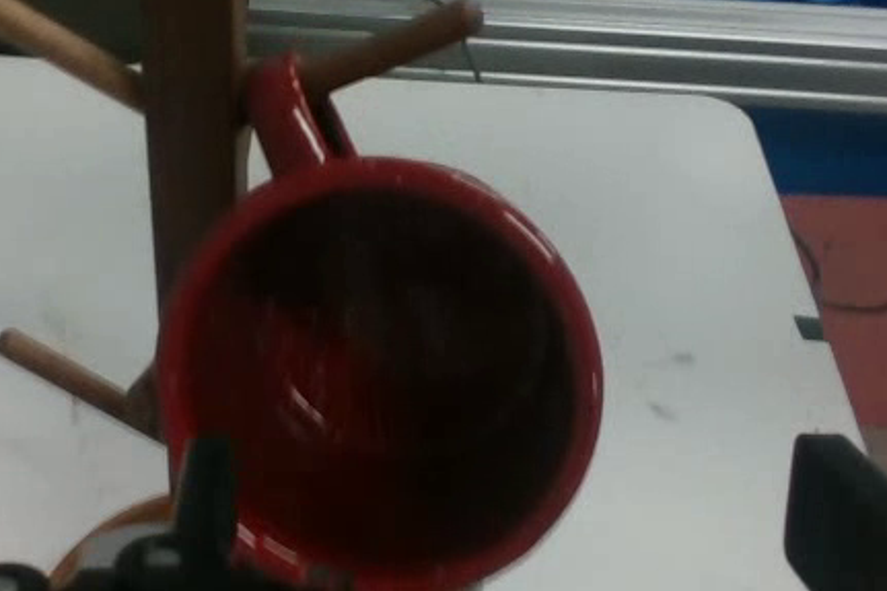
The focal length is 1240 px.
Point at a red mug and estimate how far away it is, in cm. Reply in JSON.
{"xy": [375, 328], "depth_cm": 33.8}
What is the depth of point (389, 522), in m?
0.31
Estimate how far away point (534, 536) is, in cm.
27.0
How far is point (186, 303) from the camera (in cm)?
27.1
